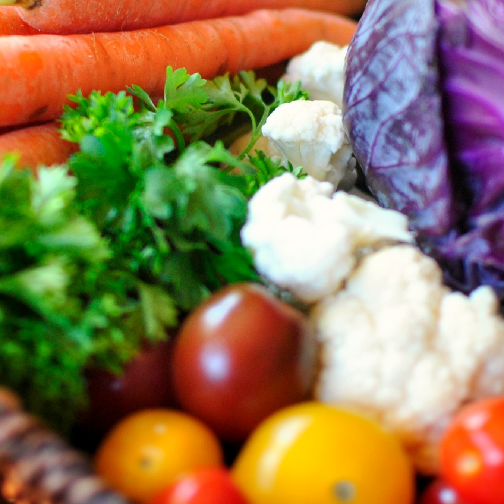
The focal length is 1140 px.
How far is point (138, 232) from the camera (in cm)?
29.1
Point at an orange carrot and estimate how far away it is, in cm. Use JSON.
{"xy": [103, 65], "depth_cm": 33.0}
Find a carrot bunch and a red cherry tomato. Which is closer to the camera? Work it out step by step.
Carrot bunch: pixel (37, 44), depth ≈ 31.3 cm
Red cherry tomato: pixel (242, 360), depth ≈ 25.9 cm
Compare the depths: 25.9 < 31.3
Closer: red cherry tomato
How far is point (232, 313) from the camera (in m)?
0.263
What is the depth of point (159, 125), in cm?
29.6
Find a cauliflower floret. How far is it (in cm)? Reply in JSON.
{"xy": [420, 350], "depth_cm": 27.4}
